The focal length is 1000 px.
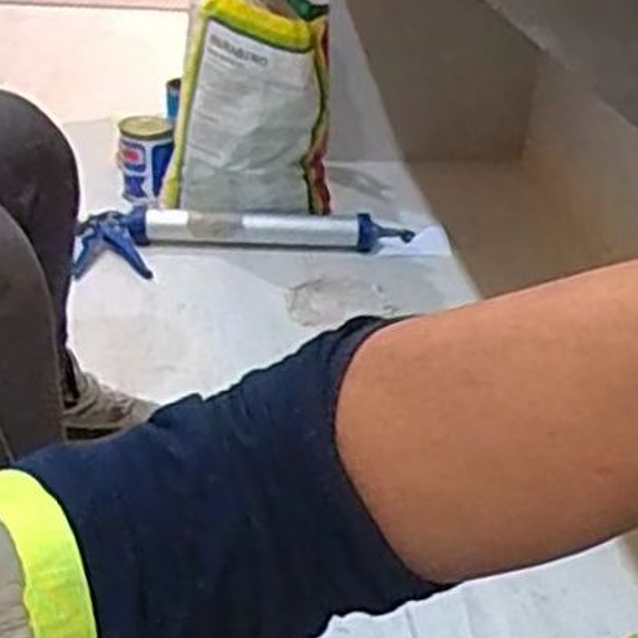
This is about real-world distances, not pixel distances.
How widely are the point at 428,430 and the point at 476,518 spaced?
0.03 metres

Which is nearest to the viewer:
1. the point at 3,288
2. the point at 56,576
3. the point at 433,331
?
the point at 56,576

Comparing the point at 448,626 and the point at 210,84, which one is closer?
the point at 448,626

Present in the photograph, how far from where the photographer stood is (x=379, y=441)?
28.9 cm

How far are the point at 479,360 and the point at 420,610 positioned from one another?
80.6cm

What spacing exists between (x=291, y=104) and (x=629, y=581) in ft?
3.18

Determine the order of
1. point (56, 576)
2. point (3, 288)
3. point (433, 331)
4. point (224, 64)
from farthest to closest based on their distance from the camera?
1. point (224, 64)
2. point (3, 288)
3. point (433, 331)
4. point (56, 576)

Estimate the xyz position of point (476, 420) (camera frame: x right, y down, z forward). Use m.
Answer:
(0.044, 0.028, 0.274)

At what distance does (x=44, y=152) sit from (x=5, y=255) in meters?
0.28

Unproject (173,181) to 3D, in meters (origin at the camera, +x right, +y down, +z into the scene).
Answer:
(-0.251, -0.237, 1.823)

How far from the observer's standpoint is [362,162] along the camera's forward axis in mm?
2212

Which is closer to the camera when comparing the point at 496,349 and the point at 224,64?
the point at 496,349

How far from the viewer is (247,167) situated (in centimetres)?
175.9

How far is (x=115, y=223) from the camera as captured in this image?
175.4cm

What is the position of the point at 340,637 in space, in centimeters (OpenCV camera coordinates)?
(2.2, 32.5, 100.1)

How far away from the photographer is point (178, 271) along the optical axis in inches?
67.48

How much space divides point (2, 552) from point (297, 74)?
1476mm

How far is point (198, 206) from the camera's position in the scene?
176.8 cm

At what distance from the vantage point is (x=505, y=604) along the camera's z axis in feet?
3.47

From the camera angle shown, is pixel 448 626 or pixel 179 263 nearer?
pixel 448 626

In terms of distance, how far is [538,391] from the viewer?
0.863ft

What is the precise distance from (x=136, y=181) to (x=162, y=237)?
20.6 centimetres

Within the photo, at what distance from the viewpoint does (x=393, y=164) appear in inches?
87.04
